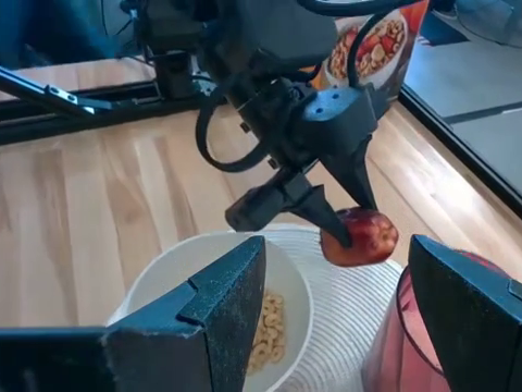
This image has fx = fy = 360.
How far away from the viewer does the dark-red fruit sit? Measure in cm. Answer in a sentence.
The camera sees the dark-red fruit at a depth of 32.1 cm.

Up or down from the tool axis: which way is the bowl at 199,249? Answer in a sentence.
To aim directly at the bowl at 199,249, the end effector must shift, in its own frame, down.

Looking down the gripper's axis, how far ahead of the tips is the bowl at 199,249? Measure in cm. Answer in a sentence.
The remaining forward travel before the fingers are even with the bowl at 199,249 is 18.9 cm.

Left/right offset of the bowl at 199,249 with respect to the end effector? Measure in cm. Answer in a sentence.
Measured left/right from the fingertips, the bowl at 199,249 sits 11.3 cm to the left.

